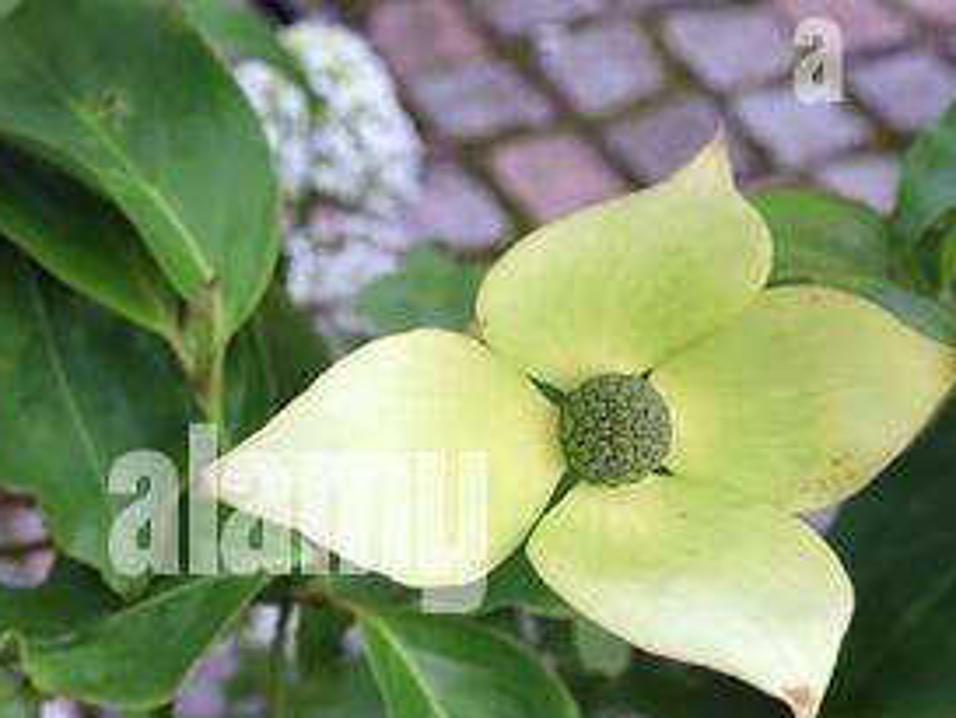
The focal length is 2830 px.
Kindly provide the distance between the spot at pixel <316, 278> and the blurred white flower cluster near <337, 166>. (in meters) approximately 0.037 meters
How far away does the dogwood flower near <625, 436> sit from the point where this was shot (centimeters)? approximately 32.5 centimeters
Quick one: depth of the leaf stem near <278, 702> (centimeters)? approximately 41.0 centimeters
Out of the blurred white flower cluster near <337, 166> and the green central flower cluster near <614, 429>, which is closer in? the green central flower cluster
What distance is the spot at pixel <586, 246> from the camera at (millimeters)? approximately 314 millimeters
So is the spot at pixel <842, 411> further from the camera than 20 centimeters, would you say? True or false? true
